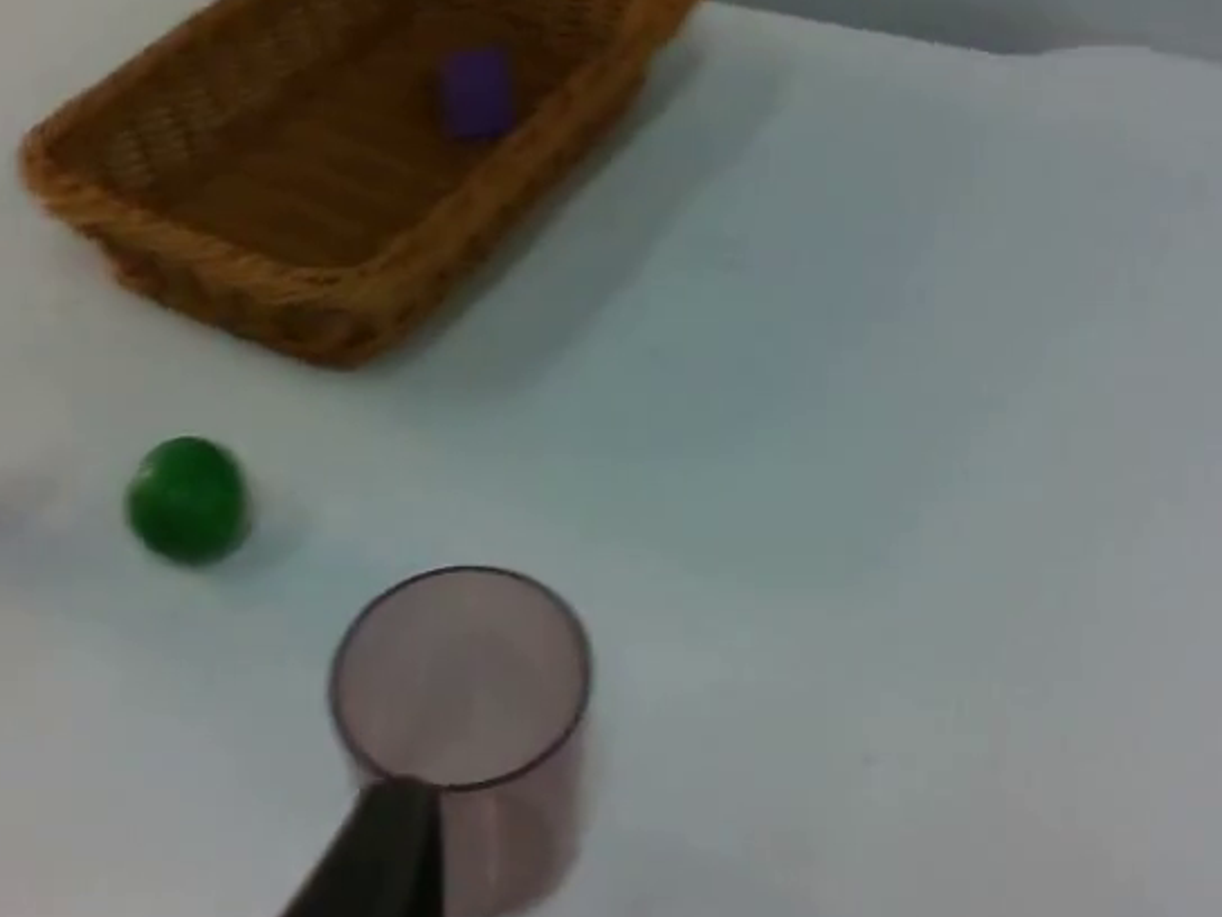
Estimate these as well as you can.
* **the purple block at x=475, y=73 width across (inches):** 1.3
